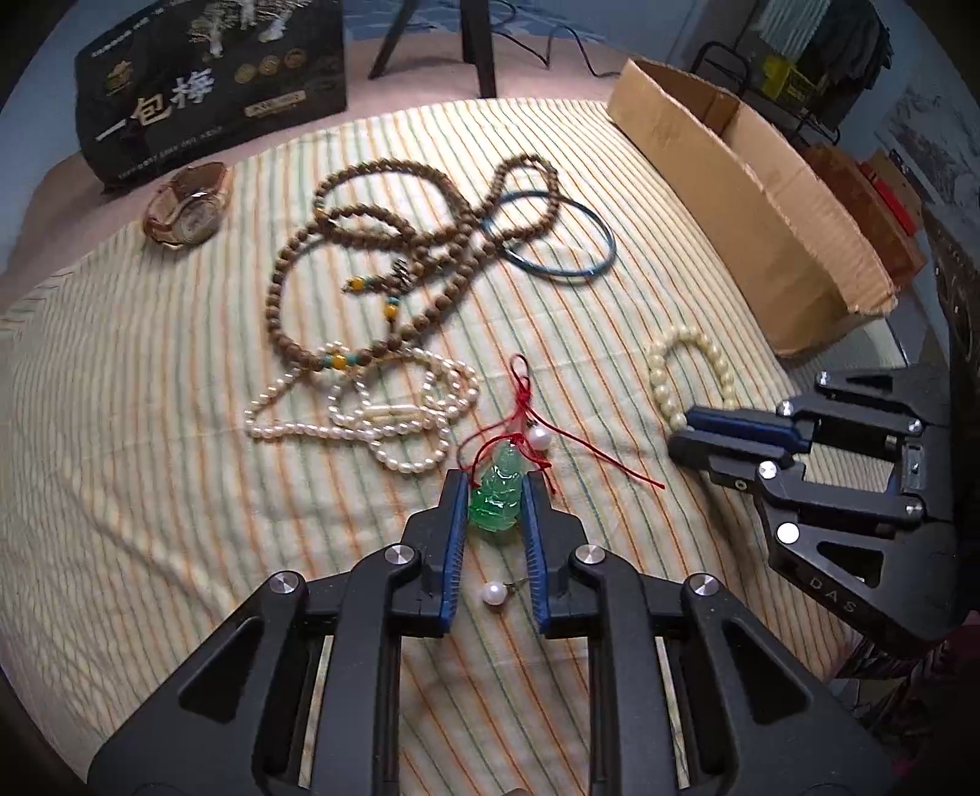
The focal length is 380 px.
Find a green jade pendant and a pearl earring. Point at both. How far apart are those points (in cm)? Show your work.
Green jade pendant: at (498, 498), depth ≈ 11.9 cm
Pearl earring: at (492, 593), depth ≈ 11.2 cm
Offset in the image plane ≈ 3.2 cm
Depth offset = 11.9 − 11.2 = 0.7 cm
Total distance = √(offset in the image plane² + depth offset²) = √(3.2² + 0.7²) = 3.3 cm
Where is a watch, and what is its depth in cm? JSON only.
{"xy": [190, 209], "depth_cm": 13.4}
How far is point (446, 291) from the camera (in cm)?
14.8
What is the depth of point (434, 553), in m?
0.081
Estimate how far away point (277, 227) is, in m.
0.158
